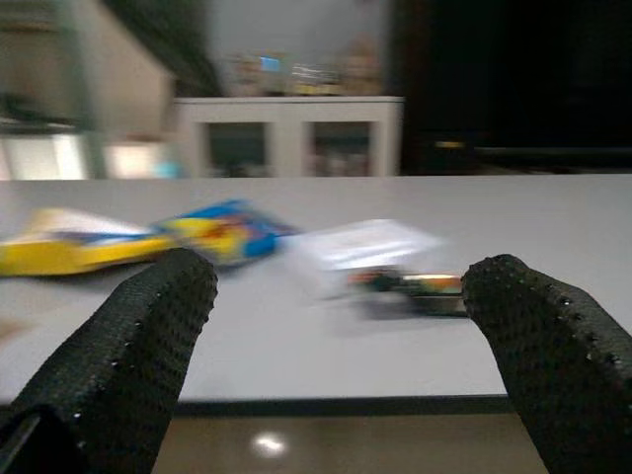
- Under 0.8 metres from the camera, the point at x=177, y=243? Format: JSON
- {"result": true}
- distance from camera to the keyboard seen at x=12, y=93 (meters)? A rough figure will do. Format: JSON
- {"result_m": null}
- If you stretched a string from the small dark wrapper seen at x=409, y=287 straight to the point at x=61, y=231, how long would it be (meters)? A rough figure will do. Format: JSON
- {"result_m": 0.40}
- Find the depth of the point at x=542, y=356. I need it in meters. A rough figure will do. Format: JSON
- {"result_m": 0.07}
